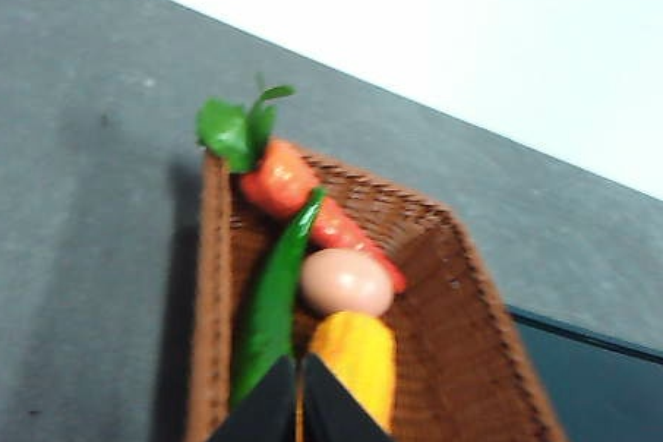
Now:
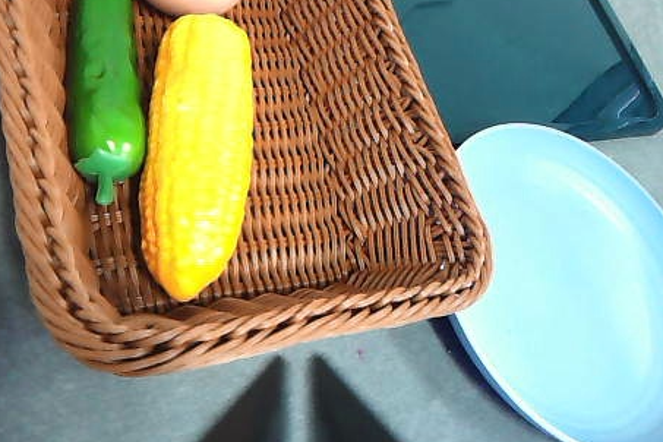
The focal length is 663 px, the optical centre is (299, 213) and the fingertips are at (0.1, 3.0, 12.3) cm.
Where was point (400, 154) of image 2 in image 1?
out of view
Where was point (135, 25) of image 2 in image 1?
[292, 317]
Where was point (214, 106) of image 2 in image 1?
[363, 384]
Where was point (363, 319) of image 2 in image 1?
out of view
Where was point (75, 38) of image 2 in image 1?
[248, 314]
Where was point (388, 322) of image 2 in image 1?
out of view
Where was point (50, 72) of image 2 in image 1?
[228, 332]
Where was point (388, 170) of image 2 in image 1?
out of view
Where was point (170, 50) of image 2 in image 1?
[327, 334]
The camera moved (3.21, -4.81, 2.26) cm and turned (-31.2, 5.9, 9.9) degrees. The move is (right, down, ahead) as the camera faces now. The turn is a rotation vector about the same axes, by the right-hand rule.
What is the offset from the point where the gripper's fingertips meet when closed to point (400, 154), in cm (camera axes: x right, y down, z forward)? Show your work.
Same point in image 1: out of view, so can't triangulate
Estimated depth ≈ 33.2 cm
Right of the camera = (x - centre x) · depth / focal length = (400 - 299) · 33.2 / 663 = 5.1 cm
Down from the camera = (y - centre y) · depth / focal length = (154 - 213) · 33.2 / 663 = -3.0 cm
Offset = (right, down, depth) - fingertips = (5.1, -3.0, 33.2) - (0.1, 3.0, 12.3) = (5.0, -6.0, 20.9) cm
Would the fingertips close on that exact spot? no
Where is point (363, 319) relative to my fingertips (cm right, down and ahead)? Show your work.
Same point in image 1: out of view, so can't triangulate
Estimated depth ≈ 25.8 cm
Right of the camera = (x - centre x) · depth / focal length = (363 - 299) · 25.8 / 663 = 2.5 cm
Down from the camera = (y - centre y) · depth / focal length = (319 - 213) · 25.8 / 663 = 4.1 cm
Offset = (right, down, depth) - fingertips = (2.5, 4.1, 25.8) - (0.1, 3.0, 12.3) = (2.4, 1.1, 13.5) cm
Would the fingertips close on that exact spot? no
